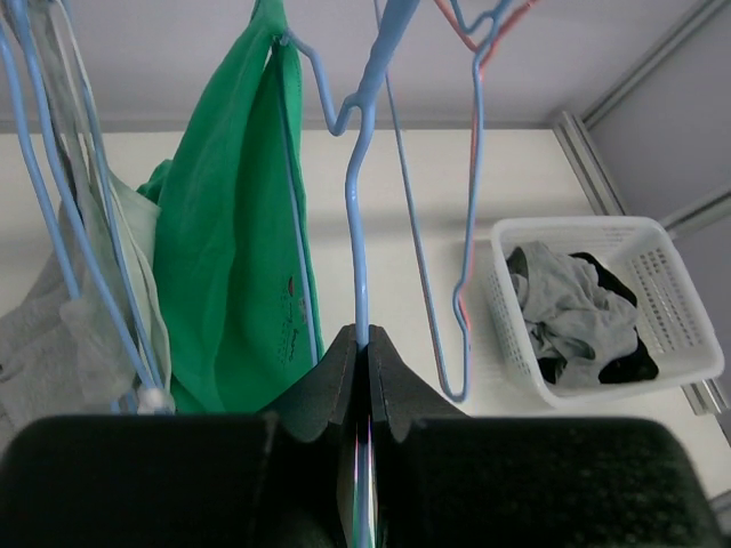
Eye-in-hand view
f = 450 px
Depth to the surface at (685, 125), please. Reply in plain English.
=> The camera depth at the surface at (685, 125) is 78.6 centimeters.
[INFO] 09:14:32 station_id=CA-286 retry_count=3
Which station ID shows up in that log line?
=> The station ID in the log line is CA-286.
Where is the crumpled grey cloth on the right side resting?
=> in the white basket
Out of the surface at (53, 378) and the basket seen at (674, 297), which is closer in? Reply in plain English.
=> The surface at (53, 378) and the basket seen at (674, 297) differ in depth, and the closer of them is the surface at (53, 378).
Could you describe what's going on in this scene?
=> A black gripper is reaching toward a blue hanger in front of a pale surface. Green and grey fabrics hang on the left, along with more hangers, and a white container holding grey and black cloth sits on the right.
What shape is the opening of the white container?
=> It is roughly rectangular with rounded corners.
